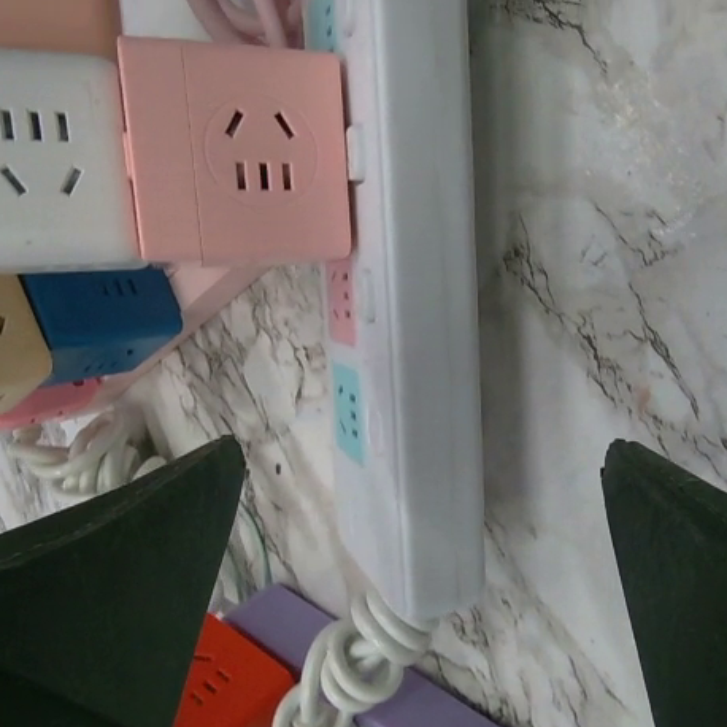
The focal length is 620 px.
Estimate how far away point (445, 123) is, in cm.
17.6
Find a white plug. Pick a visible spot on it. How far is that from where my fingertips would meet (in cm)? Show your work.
Where the fingertips would meet: at (425, 459), depth ~ 14.9 cm
White plug: at (37, 199), depth ~ 16.5 cm
Ahead = object depth - fingertip depth = 16.5 - 14.9 = 1.6 cm
Right of the fingertips ~ -10.5 cm
Down from the fingertips ~ -6.8 cm
Distance = sqrt(ahead**2 + right**2 + down**2) = sqrt(1.6**2 + (-10.5)**2 + (-6.8)**2) = 12.6 cm
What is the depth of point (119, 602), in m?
0.094
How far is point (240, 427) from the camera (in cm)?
32.1
